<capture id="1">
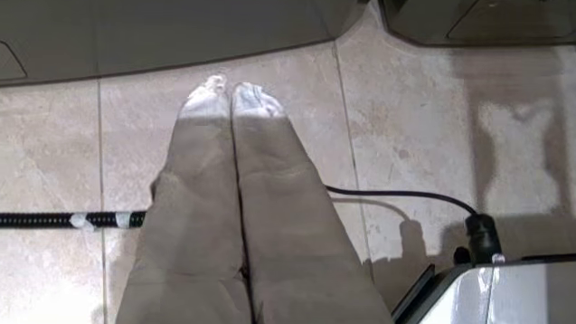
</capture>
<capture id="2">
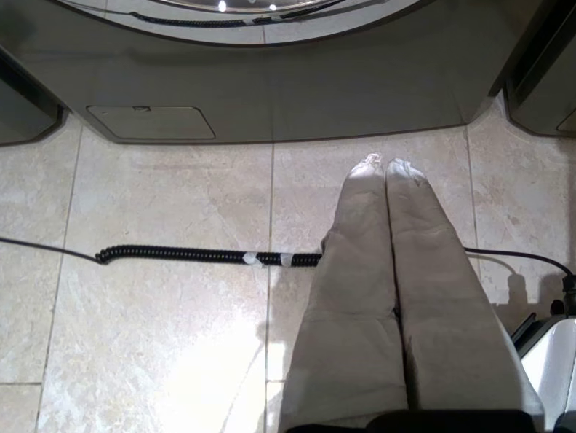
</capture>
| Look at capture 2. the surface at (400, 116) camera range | 74 centimetres |
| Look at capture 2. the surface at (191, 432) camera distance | 72 centimetres |
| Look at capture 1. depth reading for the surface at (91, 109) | 79 centimetres |
